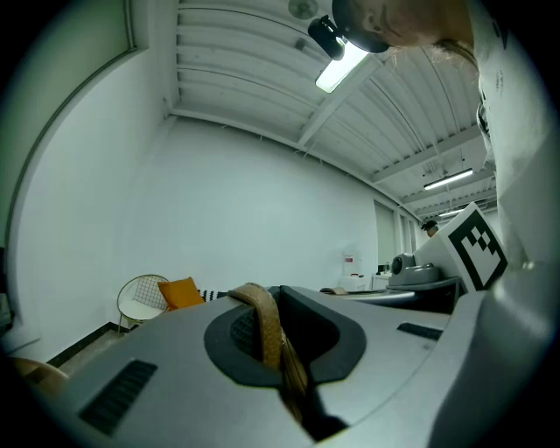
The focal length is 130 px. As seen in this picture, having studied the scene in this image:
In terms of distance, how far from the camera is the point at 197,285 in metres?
1.18

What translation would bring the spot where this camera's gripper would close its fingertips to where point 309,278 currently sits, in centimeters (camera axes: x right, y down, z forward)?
(39.8, 73.2, 161.7)

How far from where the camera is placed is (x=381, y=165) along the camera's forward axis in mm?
2341

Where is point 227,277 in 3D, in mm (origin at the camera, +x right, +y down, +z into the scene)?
(-573, 611, 1331)

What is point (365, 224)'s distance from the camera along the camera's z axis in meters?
2.53

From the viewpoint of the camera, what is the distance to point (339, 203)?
230.4 cm

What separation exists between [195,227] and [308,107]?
2103mm

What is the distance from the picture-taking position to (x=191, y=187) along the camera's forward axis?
1.35 metres

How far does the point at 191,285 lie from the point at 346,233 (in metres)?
2.38

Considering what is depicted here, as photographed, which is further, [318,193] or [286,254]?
[318,193]

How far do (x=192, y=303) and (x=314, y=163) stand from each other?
264.5 cm

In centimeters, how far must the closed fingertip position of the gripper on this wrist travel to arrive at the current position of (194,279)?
150.5

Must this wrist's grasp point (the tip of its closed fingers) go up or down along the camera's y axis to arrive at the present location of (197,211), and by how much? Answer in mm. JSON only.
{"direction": "up", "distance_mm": 178}

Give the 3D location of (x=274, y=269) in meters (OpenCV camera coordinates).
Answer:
(-0.071, 0.577, 1.568)

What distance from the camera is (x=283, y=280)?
62.20 inches

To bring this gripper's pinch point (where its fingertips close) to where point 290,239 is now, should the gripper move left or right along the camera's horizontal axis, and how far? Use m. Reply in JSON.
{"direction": "right", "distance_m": 0.125}

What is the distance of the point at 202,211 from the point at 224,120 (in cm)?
130.9

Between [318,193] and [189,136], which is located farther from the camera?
[318,193]

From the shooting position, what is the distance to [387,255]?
3045 mm

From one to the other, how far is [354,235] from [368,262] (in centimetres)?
70.5

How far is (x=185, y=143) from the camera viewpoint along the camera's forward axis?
1.39 metres

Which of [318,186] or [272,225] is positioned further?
[318,186]

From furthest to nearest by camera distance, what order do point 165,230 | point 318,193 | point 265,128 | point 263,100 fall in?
1. point 318,193
2. point 265,128
3. point 263,100
4. point 165,230

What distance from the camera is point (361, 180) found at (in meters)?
2.88

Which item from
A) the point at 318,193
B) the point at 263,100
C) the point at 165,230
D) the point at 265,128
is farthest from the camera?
the point at 318,193

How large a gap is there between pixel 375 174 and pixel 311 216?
7.004 feet

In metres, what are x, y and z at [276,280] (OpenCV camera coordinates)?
(-0.039, 0.718, 1.545)
